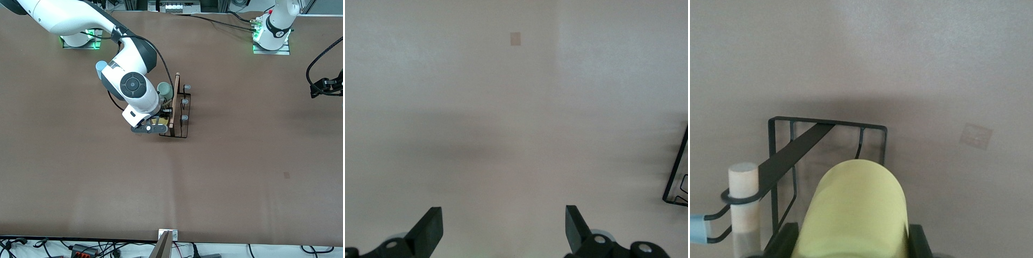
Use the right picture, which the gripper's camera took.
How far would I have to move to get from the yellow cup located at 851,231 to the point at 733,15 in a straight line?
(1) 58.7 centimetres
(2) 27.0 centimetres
(2)
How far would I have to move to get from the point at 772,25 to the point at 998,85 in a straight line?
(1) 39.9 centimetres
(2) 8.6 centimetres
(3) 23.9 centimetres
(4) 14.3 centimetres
(3)
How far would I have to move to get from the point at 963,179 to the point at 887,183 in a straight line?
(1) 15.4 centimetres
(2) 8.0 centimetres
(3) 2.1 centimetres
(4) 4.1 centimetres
(1)
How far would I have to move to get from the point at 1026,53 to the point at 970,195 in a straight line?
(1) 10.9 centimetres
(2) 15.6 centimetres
(2)
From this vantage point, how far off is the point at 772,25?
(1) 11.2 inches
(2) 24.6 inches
(1)
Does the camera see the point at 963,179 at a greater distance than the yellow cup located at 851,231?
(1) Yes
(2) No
(1)
